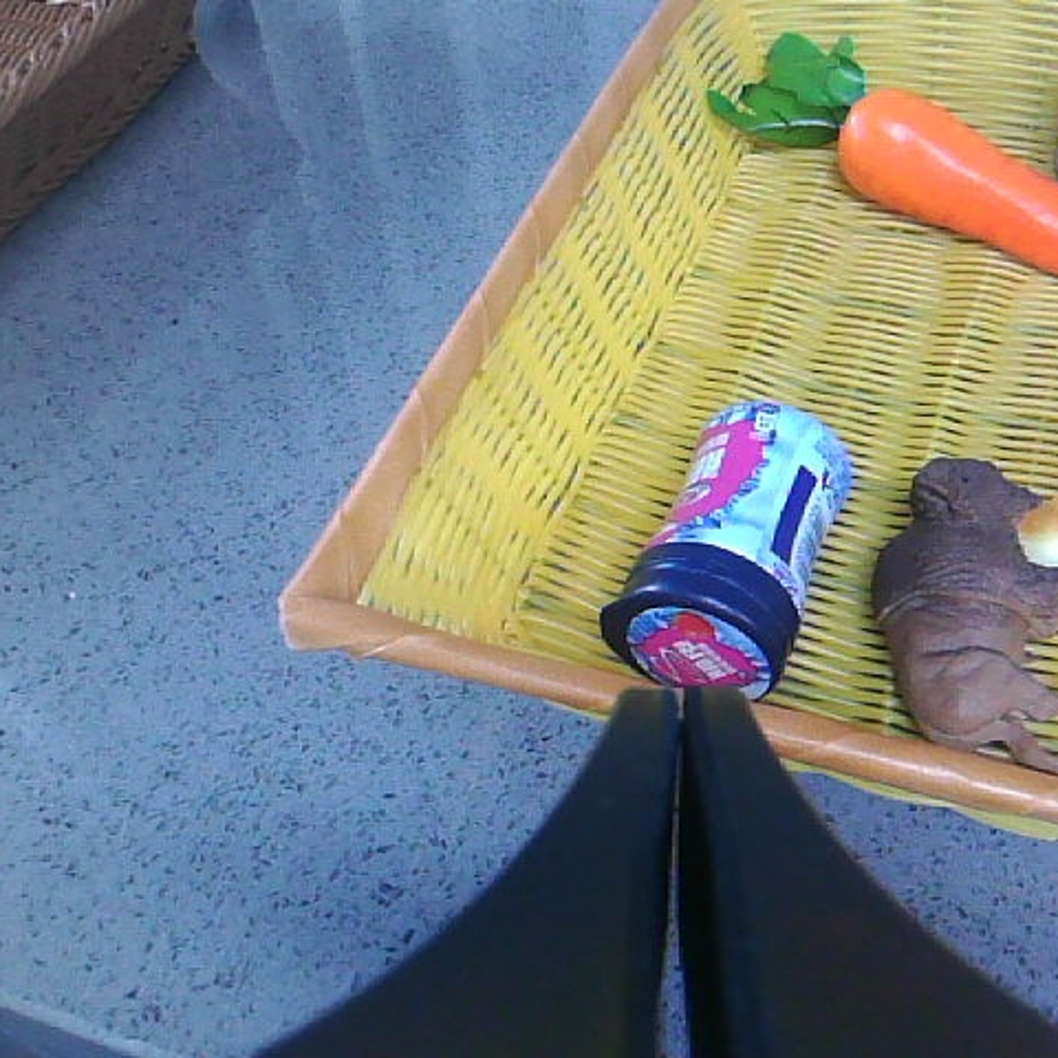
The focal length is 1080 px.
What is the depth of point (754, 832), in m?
0.083
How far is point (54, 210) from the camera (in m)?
0.451
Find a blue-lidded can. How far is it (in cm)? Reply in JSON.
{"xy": [730, 554], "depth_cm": 27.5}
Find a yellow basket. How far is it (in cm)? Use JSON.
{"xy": [488, 329], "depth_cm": 30.8}
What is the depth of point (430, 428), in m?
0.283
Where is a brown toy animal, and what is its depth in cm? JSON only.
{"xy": [984, 609], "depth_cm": 29.5}
